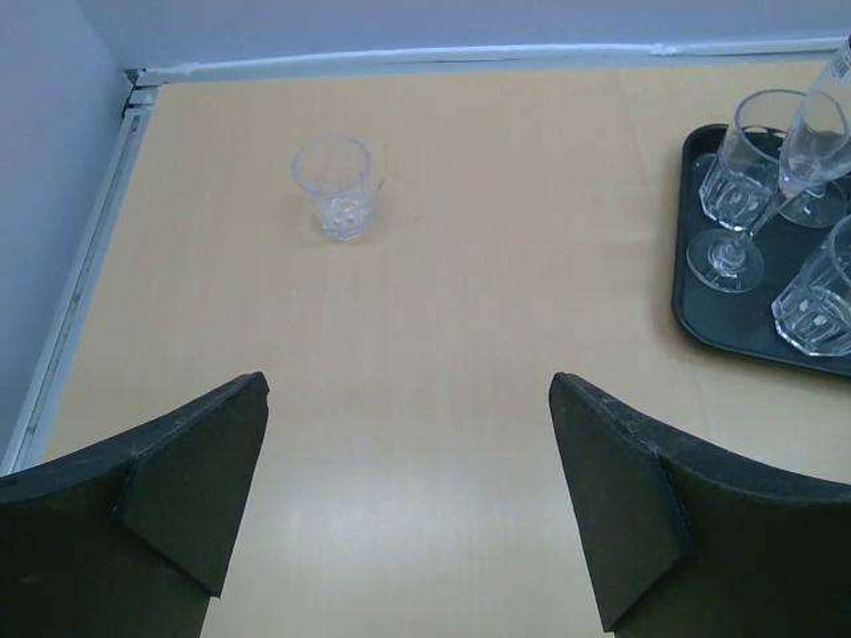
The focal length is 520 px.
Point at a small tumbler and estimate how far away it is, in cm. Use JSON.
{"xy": [333, 166], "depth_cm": 47.4}
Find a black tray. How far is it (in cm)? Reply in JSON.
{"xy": [731, 322], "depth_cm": 41.8}
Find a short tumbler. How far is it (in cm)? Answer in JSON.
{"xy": [811, 311], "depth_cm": 37.8}
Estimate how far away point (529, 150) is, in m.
0.508
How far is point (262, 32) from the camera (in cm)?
57.0
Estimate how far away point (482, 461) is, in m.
0.377
